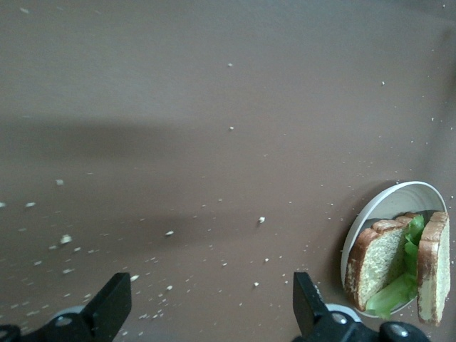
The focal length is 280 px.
Project the fingertip-to-grainy bread slice at [432, 276] vector onto the approach axis: how long is it (inches)? Digits only.
5.8
Measured only along the gripper's pointing direction, how far away from the fingertips is the plate at [409, 196] (inches)? Digits only.
8.8
Work out how far left or right the plate at [409, 196] is from the claw. I need it in inches. Digits only. Count right as positive.
+10.3
For the plate at [409, 196], give the up-or-down offset from the gripper's boresight in the wrist image. I need it in inches. Digits only. Positive means down.
-0.5
Is the grainy bread slice at [432, 276] left or right of the gripper, and by how much (inches)? Digits only. Use signs: + is right.
+9.6
